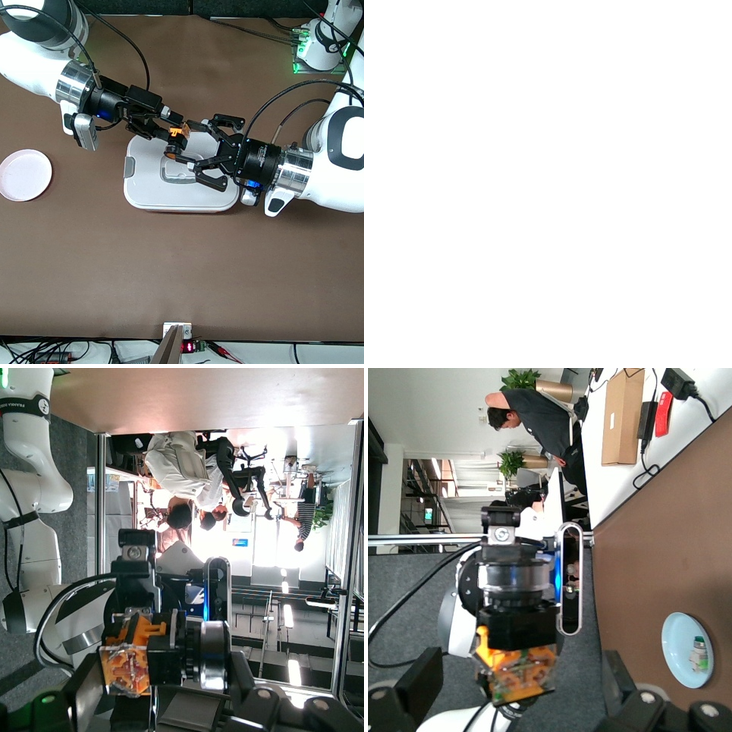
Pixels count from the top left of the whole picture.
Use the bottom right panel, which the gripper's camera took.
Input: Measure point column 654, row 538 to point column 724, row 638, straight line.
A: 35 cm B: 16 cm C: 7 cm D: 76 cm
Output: A
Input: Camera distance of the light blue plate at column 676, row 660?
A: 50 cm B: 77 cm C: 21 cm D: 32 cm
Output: B
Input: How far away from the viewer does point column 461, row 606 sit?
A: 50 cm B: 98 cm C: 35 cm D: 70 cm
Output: C
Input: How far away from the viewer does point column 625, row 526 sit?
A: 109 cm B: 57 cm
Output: A
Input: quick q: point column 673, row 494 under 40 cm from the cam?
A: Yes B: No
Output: B
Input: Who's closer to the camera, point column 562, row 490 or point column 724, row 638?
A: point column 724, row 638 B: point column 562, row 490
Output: A
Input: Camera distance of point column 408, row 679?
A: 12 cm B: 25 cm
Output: A
